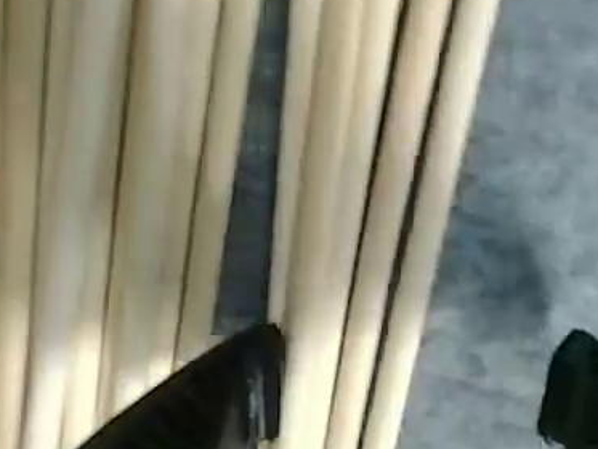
sensor-to-surface at 545,53 distance: 0.11m
the chopsticks at 121,143 depth estimate: 0.12m
camera depth of the surface at 85,351: 0.13m
camera depth of the surface at 207,390: 0.10m
the surface at 443,302 camera range: 0.12m
the chopsticks at 121,143 to the surface at 443,302 straight line: 0.06m
